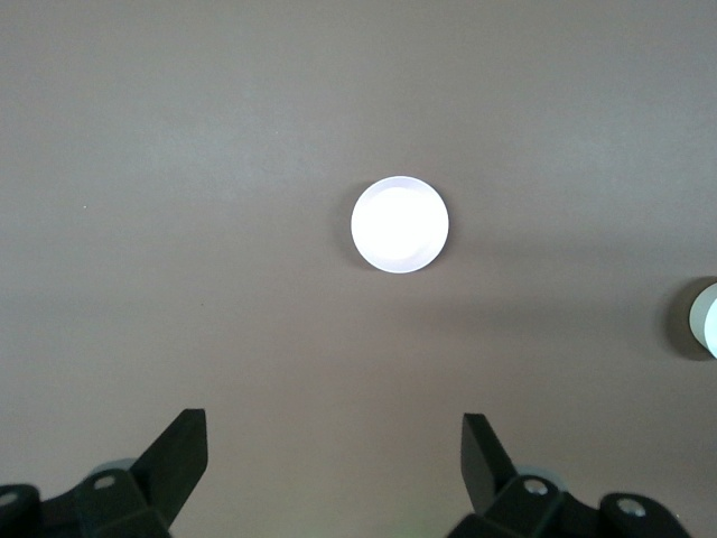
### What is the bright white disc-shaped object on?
It is on a plain greyish-beige surface.

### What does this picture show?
It shows two black gripper fingers in front of a plain greyish surface with two white, rounded objects on it.

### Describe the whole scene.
A plain greyish-beige surface fills most of the view, with a bright white round object near the middle and another pale one cut off at the right edge. Two black gripper fingers reach in from the bottom corners. Soft shadows show around the pale objects.

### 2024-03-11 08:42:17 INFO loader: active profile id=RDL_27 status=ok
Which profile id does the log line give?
RDL_27

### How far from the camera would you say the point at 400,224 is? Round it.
About 57 centimeters.

